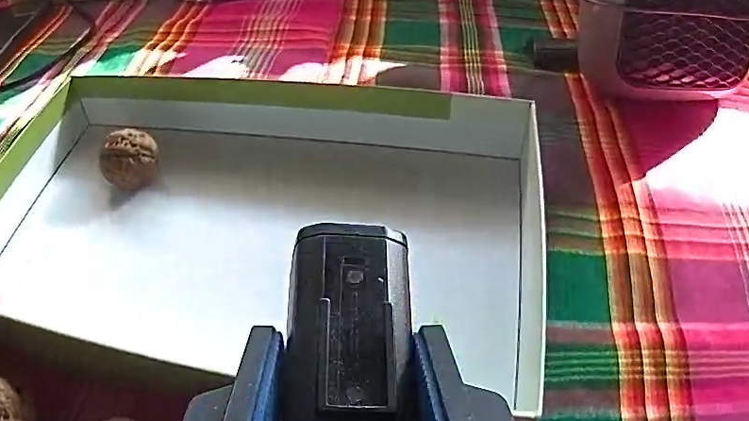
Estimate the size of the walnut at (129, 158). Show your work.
Actual span ≈ 3.0 cm
Edge pixels: (129, 128), (129, 192)
Span in the image = 192 - 128 = 64 px
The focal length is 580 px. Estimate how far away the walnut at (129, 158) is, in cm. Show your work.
Distance = focal length × actual span / span in the image = 580 × 3.0 / 64 = 27.2 cm
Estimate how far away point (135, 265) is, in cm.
24.0
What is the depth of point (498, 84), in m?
0.32
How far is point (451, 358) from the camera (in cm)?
10.2
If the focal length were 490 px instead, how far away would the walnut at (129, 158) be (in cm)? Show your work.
Distance = focal length × actual span / span in the image = 490 × 3.0 / 64 = 23.0 cm
